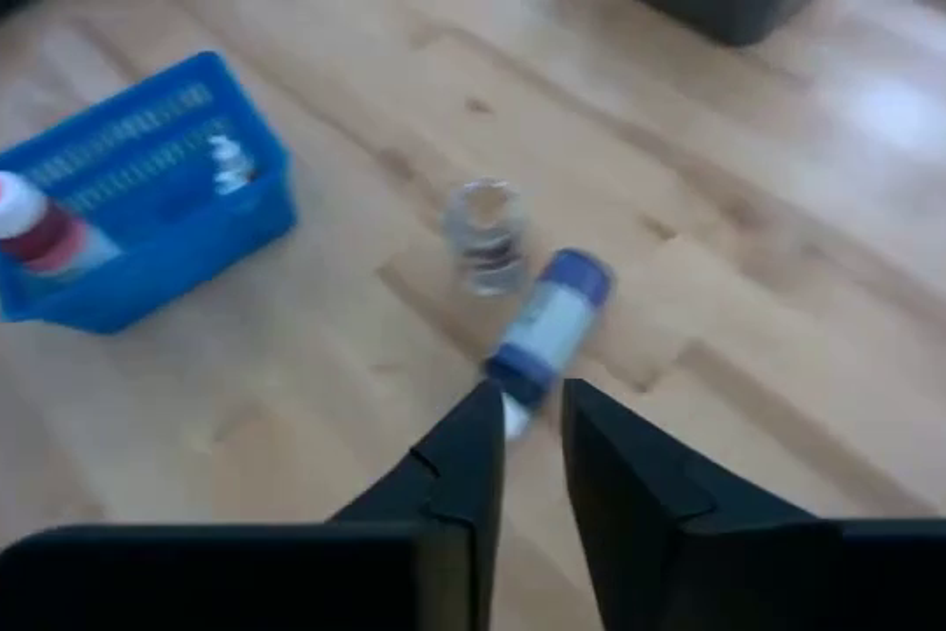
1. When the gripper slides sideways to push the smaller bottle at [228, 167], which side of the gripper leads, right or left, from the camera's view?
left
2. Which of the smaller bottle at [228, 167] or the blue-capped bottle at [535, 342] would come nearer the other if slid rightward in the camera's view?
the smaller bottle
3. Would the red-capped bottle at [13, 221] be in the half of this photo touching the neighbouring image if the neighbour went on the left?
yes
